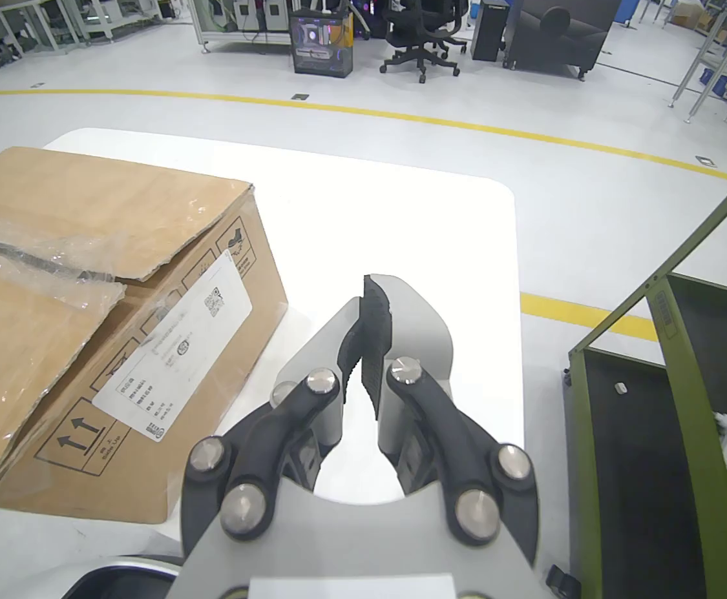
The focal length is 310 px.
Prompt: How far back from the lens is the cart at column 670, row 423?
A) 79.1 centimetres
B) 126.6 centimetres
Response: A)

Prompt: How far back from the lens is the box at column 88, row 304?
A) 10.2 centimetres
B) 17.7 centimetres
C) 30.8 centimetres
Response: B)

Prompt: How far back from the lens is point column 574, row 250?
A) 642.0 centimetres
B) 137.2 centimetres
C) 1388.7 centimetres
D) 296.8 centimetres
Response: B)

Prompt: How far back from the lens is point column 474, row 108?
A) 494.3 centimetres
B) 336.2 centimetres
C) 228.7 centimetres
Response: C)

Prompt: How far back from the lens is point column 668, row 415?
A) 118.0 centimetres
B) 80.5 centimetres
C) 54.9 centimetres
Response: B)

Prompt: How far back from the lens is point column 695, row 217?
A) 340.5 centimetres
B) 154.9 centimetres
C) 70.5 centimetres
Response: B)

